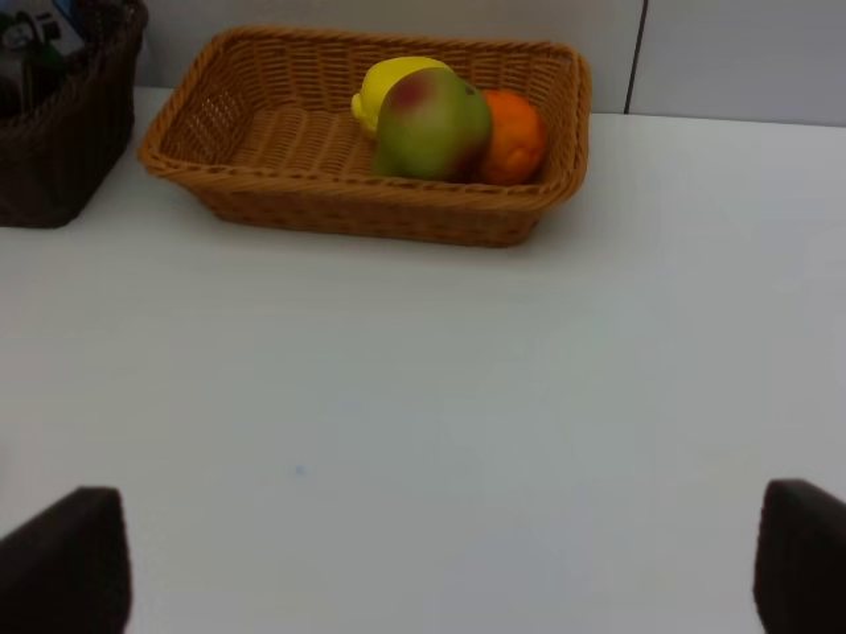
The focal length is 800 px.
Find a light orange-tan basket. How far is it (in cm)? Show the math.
Location: (357, 210)
Edge pixels: (153, 122), (588, 148)
Apparent size = sqrt((588 - 153)^2 + (148 - 122)^2) = 436 px
Actual size: about 30.3 cm
Distance from the camera = focal length * actual size / apparent size = 800 * 30.3 / 436 = 55.6 cm
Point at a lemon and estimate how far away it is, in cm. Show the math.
Location: (390, 77)
Edge pixels: (354, 114), (422, 57)
Apparent size = sqrt((422 - 354)^2 + (114 - 57)^2) = 89 px
Actual size: about 6.7 cm
Distance from the camera = focal length * actual size / apparent size = 800 * 6.7 / 89 = 60.2 cm
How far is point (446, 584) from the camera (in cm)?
40.3
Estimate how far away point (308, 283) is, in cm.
55.2
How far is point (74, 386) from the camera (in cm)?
49.4
